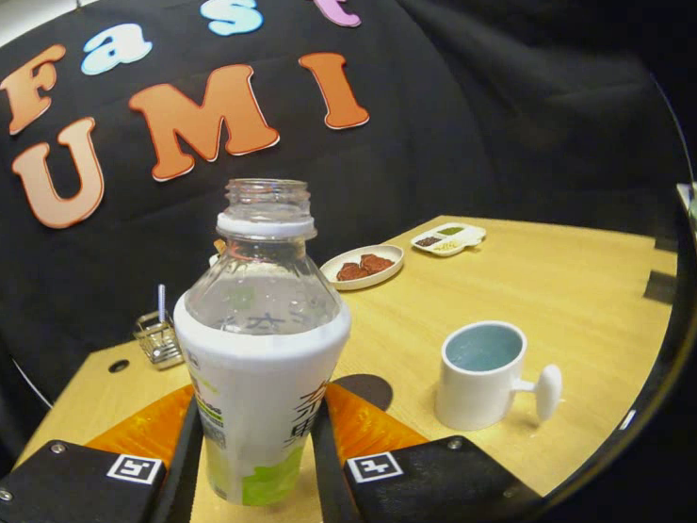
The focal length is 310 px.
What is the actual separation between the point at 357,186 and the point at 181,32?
80.2 cm

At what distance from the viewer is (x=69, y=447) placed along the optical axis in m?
0.05

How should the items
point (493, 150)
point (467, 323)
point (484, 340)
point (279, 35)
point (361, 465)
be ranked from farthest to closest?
1. point (493, 150)
2. point (279, 35)
3. point (467, 323)
4. point (484, 340)
5. point (361, 465)

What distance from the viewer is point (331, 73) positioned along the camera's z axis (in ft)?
2.66

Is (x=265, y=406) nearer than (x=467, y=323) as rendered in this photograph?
Yes

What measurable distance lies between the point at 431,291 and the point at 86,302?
85.6cm

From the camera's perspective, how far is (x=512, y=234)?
0.71 metres

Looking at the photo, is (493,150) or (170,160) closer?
(170,160)

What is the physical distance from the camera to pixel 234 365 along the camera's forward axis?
0.08 meters

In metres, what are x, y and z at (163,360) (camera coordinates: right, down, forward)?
(-0.308, 0.205, 0.440)

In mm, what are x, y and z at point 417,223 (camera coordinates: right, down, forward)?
(238, -140, 1022)

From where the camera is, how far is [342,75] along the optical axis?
82.9cm

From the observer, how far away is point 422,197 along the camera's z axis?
1.01 meters

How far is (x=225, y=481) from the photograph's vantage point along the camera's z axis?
11.6cm

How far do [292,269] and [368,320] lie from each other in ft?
1.42

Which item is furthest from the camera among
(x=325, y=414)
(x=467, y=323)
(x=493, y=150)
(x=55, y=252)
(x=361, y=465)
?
(x=493, y=150)

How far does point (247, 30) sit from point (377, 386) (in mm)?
1107

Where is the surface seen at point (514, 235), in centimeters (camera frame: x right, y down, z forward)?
(42.9, -6.9, 69.7)

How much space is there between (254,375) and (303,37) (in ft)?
3.65

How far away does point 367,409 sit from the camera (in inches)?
4.59

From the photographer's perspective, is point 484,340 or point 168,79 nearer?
point 484,340

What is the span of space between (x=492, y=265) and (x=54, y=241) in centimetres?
106.5

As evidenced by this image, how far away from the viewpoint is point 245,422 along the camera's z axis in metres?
0.09
